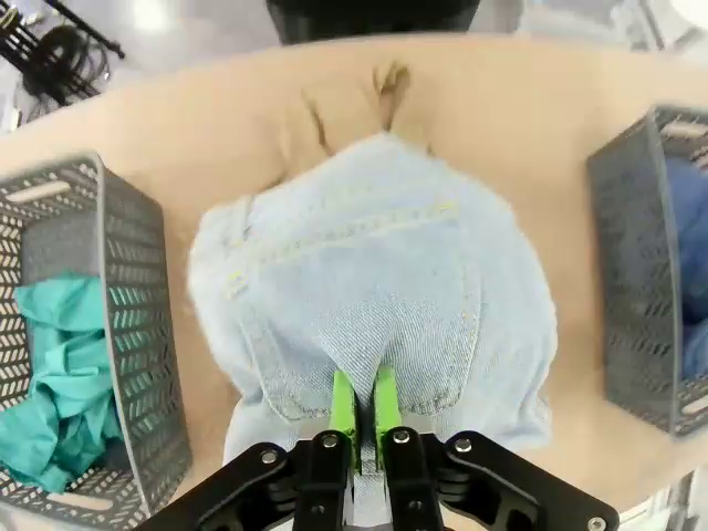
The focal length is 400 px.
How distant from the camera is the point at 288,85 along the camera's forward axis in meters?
0.370

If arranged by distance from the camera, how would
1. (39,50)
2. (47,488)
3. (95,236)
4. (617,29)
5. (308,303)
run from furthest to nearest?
1. (617,29)
2. (39,50)
3. (95,236)
4. (47,488)
5. (308,303)

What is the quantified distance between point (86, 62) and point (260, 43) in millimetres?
773

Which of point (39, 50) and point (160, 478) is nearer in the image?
point (160, 478)

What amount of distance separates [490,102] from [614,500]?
505mm

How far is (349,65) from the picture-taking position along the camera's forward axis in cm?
37.2

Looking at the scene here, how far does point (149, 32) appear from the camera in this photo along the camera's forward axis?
1.256 m

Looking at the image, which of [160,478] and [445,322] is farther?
[160,478]

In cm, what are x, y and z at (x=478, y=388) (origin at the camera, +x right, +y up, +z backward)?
(5.2, -5.0, -15.4)

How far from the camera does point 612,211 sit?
33.8 centimetres

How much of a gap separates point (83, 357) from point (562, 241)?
467mm

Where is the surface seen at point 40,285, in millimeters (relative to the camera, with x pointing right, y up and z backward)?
(-311, -19, -312)

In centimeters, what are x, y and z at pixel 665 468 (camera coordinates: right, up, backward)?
(42.3, -27.2, -36.9)

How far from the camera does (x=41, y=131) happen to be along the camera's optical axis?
361mm

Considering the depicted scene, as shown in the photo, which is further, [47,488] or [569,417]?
[569,417]

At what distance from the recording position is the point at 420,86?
14.70 inches

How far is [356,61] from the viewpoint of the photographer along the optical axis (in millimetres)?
372

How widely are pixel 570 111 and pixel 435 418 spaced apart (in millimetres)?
390

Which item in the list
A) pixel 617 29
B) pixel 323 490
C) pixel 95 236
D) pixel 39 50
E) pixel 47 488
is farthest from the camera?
pixel 617 29

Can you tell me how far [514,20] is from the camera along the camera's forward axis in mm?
1314

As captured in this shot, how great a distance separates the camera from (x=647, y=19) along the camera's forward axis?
131.1 cm

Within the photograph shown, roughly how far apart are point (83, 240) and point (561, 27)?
5.245 ft

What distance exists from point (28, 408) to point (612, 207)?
0.606 meters
